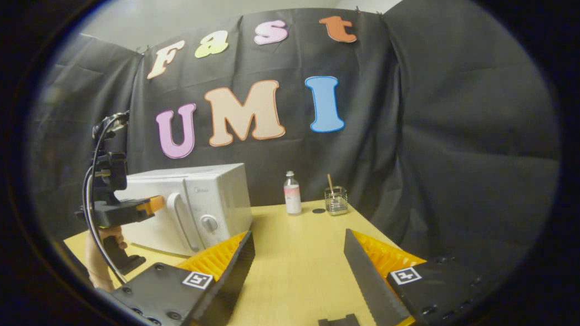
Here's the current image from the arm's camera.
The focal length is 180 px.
Is the yellow wooden table at (295, 277) located more distant from the camera compared to pixel (374, 74)?
No
Is pixel (265, 184) nearer than 40 inches to the camera or not?
Yes
How far away from the viewer does pixel (171, 138) sit? Answer in inches. Leave out the unit.
30.9
Find the real distance, not the image one, between pixel (323, 195) and the yellow wooden table at (295, 277). Answer in inches. Leave out the unit.
21.6
